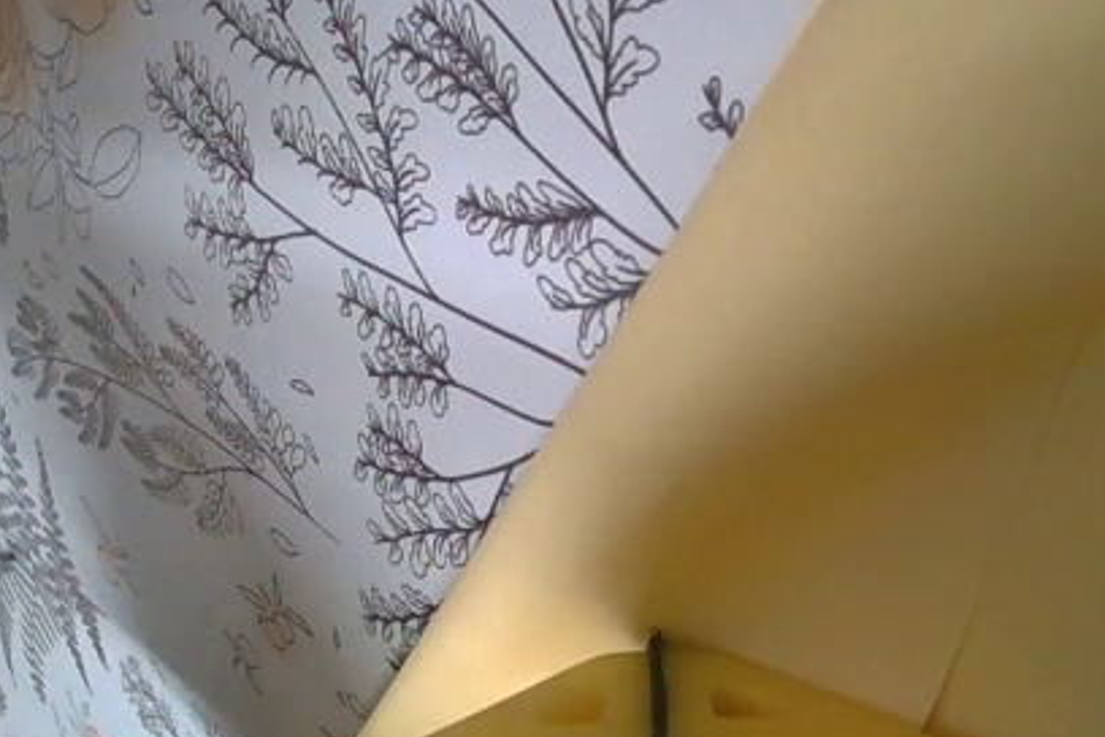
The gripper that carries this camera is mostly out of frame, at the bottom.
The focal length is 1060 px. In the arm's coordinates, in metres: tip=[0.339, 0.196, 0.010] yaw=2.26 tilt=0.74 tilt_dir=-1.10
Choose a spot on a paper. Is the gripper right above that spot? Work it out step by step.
Paper: pixel (1033, 82)
Going straight down, the gripper lands at: (672, 694)
Error right in the picture ≈ 0.030 m
Error up in the picture ≈ 0.055 m
Picture right, in the arm's axes = (cos(yaw), sin(yaw)) = (cos(2.26), sin(2.26)) = (-0.636, 0.772)
Picture up, in the arm's axes = (-sin(yaw), cos(yaw)) = (-0.772, -0.636)
Move = error right × picture right + error up × picture up = 0.030 × (-0.636, 0.772) + 0.055 × (-0.772, -0.636) = (-0.062, -0.012) m
Target = tip + move = (0.339, 0.196) + (-0.062, -0.012) = (0.277, 0.184) m
Distance to move = √((-0.062)² + (-0.012)²) = 0.063 m
Lined up (within 0.02 m)? 0.063 ≥ 0.02, so no
